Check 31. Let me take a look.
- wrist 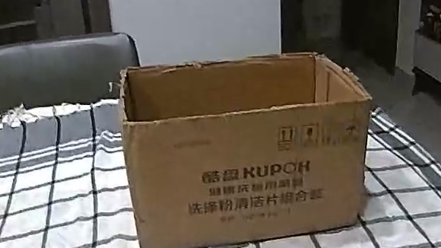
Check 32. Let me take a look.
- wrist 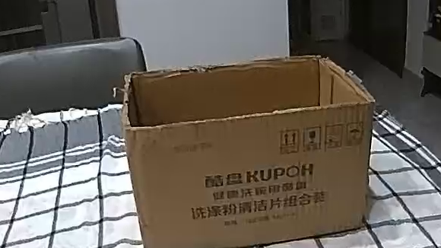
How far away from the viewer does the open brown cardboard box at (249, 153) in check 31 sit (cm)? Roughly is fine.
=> 42
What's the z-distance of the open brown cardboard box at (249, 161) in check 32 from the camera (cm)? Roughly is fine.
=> 42
